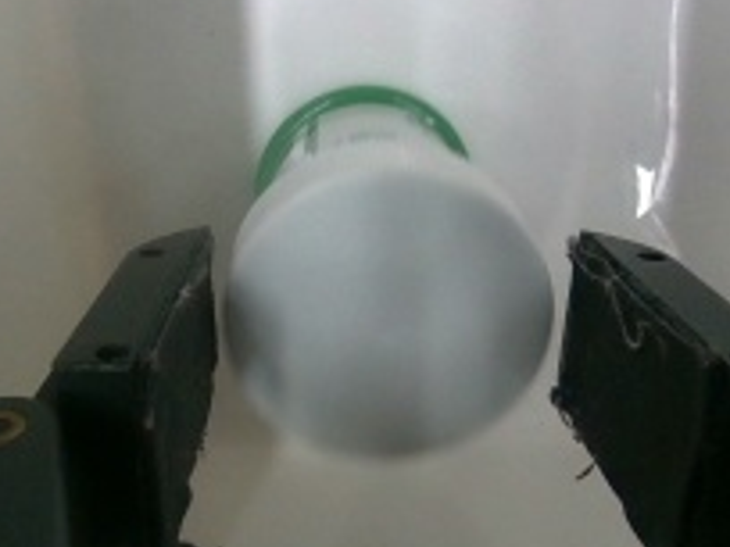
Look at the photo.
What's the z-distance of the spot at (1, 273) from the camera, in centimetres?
around 15.1cm
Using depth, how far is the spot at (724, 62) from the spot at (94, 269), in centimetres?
around 12.4cm
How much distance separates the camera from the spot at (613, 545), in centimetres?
around 18.6cm
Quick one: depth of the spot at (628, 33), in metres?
around 0.139m
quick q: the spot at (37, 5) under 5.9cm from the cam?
no
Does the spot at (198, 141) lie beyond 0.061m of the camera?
yes
